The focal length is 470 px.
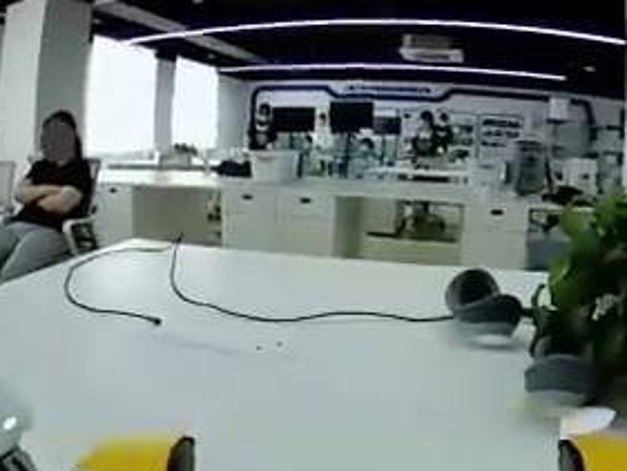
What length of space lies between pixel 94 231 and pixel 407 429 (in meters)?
2.01

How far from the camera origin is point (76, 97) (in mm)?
3304

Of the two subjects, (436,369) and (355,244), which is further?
(355,244)

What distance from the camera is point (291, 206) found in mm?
2618

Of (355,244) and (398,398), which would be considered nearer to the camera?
(398,398)

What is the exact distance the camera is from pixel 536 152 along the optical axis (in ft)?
8.45

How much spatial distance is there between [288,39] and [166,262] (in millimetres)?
3749

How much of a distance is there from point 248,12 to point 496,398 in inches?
158.81

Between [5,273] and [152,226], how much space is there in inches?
52.34

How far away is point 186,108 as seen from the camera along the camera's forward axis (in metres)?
4.74

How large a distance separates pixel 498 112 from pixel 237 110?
2.71 meters

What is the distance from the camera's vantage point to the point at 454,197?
242.6 cm

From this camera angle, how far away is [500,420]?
1.636 ft

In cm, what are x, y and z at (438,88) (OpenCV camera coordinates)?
(120.1, -145.7, 435.3)

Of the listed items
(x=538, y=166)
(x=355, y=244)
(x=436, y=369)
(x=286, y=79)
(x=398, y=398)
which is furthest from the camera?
(x=286, y=79)

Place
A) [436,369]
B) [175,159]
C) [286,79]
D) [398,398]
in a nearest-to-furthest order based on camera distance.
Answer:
[398,398], [436,369], [175,159], [286,79]

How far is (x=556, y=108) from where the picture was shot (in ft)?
12.91

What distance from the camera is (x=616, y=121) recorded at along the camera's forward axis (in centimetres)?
383.4

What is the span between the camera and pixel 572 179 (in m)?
2.48

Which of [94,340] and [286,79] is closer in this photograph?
[94,340]

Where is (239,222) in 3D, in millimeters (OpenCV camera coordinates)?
(-428, -77, 2705)

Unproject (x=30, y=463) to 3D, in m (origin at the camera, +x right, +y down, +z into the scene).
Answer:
(-0.217, 0.165, 0.274)

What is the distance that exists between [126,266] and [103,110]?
3398mm
